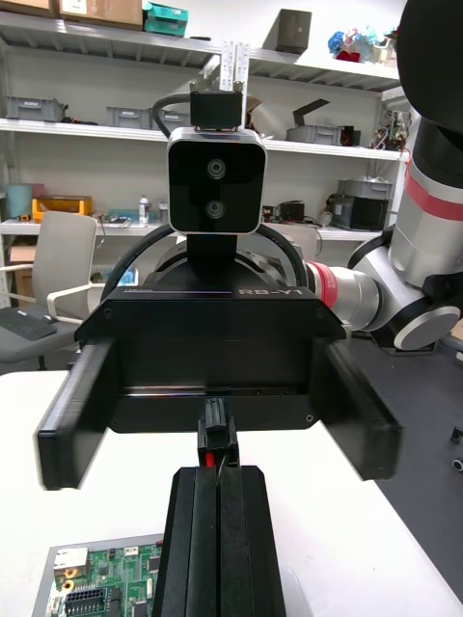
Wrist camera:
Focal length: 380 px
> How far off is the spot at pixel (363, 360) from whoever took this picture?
about 265.6 centimetres
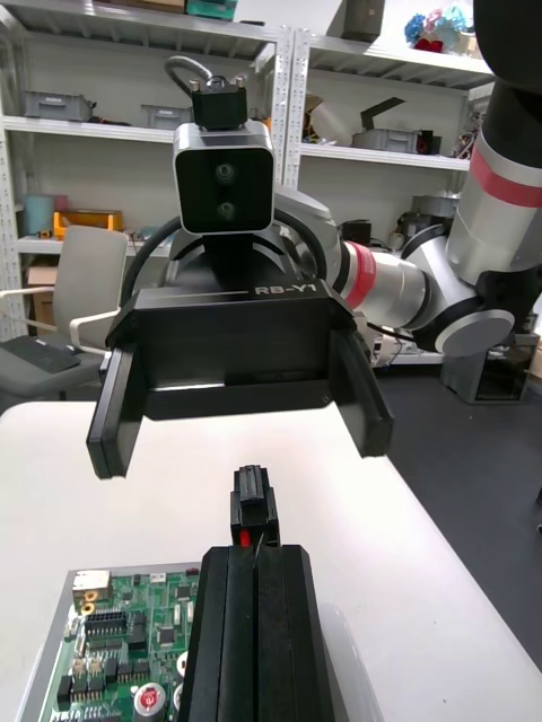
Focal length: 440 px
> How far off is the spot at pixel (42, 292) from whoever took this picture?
about 200.5 centimetres
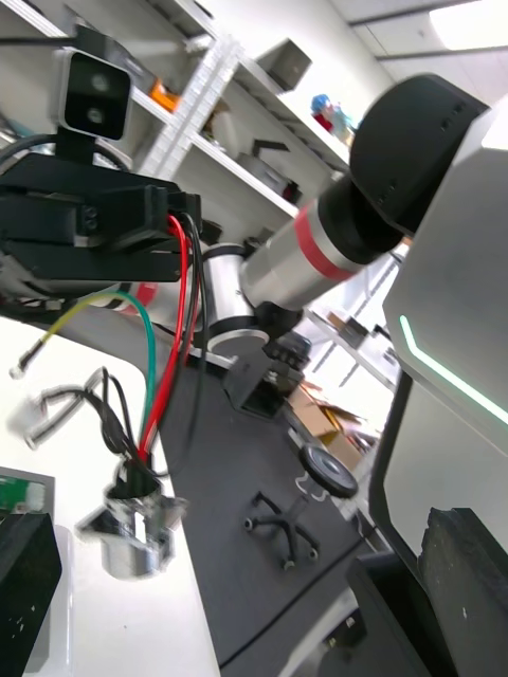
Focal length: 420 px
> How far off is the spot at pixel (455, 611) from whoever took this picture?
about 8.6 centimetres
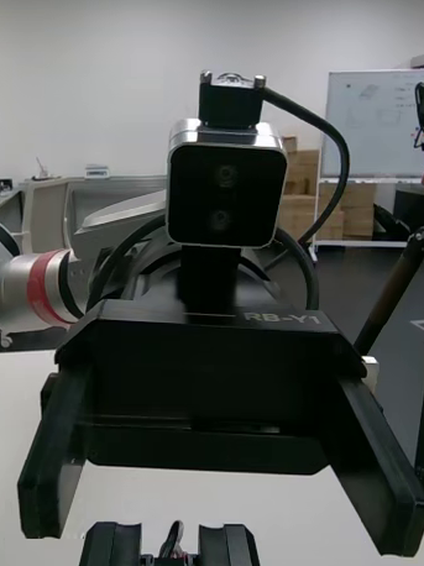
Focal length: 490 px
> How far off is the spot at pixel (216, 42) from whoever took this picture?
about 502.1 centimetres
